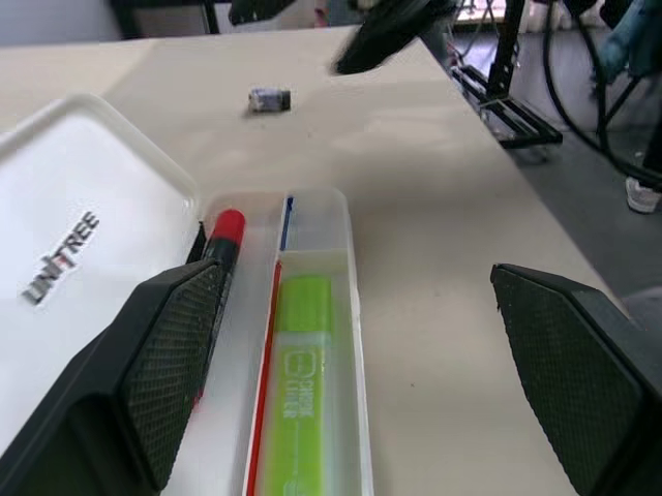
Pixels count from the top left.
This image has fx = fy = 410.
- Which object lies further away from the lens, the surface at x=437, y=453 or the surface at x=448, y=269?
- The more distant is the surface at x=448, y=269.
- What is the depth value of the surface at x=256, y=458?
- I'd say 144 millimetres.
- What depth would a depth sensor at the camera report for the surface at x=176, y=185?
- 232 millimetres.
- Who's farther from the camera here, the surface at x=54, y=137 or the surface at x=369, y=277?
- The surface at x=369, y=277 is further.
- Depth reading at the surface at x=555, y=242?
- Approximately 236 millimetres.
